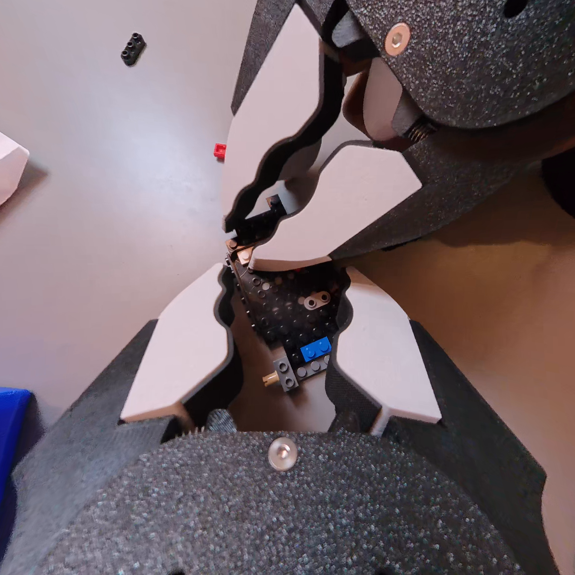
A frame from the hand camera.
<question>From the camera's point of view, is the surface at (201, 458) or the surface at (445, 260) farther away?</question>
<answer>For the surface at (445, 260) versus the surface at (201, 458), the deeper object is the surface at (445, 260).</answer>
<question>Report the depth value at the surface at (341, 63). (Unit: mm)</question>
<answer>In this image, the depth of the surface at (341, 63) is roughly 83 millimeters.</answer>
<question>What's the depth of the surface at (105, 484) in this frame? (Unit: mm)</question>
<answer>Looking through the camera, the surface at (105, 484) is about 47 millimeters away.</answer>
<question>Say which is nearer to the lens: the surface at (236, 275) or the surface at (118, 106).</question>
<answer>Between the surface at (236, 275) and the surface at (118, 106), the one more in the foreground is the surface at (236, 275).</answer>
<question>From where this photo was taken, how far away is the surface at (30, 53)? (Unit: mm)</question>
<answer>The photo places the surface at (30, 53) at a depth of 166 millimeters.</answer>
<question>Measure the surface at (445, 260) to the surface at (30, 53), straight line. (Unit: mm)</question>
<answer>distance from the surface at (445, 260) to the surface at (30, 53) is roughly 311 millimeters</answer>
